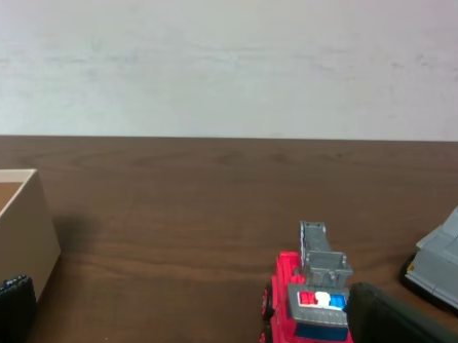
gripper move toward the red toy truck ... right by 76 mm, down by 110 mm, forward by 80 mm
